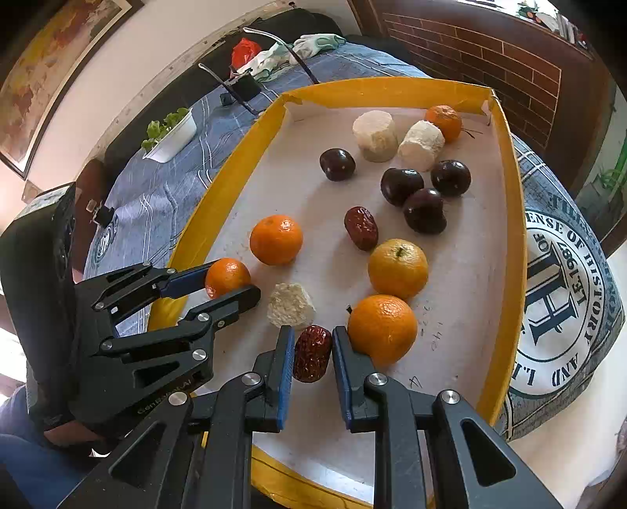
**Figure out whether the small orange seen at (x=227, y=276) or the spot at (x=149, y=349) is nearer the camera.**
spot at (x=149, y=349)

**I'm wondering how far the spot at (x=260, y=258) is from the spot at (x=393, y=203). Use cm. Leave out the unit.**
10.0

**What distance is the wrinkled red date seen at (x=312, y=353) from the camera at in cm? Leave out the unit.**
11.6

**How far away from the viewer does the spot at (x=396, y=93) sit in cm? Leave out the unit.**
17.8

